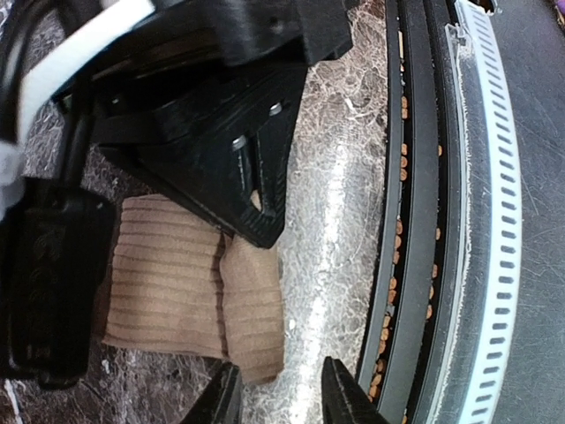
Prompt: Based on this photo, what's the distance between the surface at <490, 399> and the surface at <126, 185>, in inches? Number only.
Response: 11.1

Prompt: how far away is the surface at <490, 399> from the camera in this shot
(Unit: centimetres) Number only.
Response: 15.3

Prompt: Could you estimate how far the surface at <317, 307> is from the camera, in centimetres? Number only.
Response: 15.4

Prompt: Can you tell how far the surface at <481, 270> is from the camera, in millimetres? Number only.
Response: 167

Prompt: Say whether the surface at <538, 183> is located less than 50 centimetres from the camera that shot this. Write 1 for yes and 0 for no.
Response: 1

